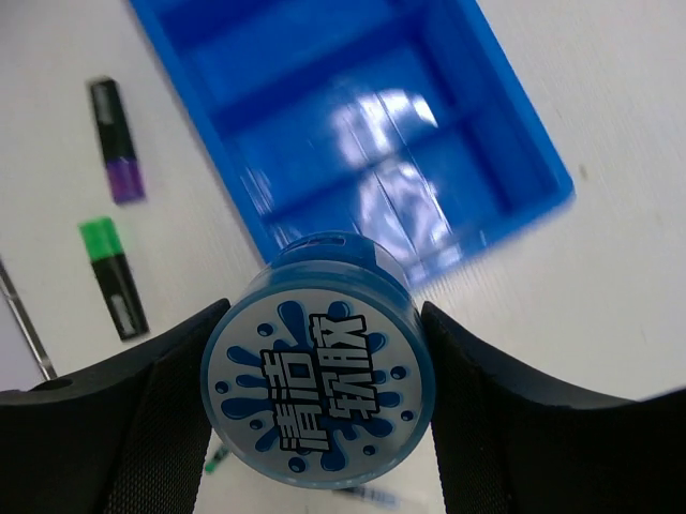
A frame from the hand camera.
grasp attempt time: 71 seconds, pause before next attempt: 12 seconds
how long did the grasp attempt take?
71 seconds
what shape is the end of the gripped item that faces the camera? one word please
round
Is it pixel (x=222, y=174) or pixel (x=40, y=55) that's farther from the camera?
Pixel (x=40, y=55)
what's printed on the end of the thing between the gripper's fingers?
it has big dark outlined chinese characters over a blue splash design.
How far from the camera would you say the blue-white roll near (x=318, y=378) is?
4.3 inches
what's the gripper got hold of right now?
a blue and white cylindrical container
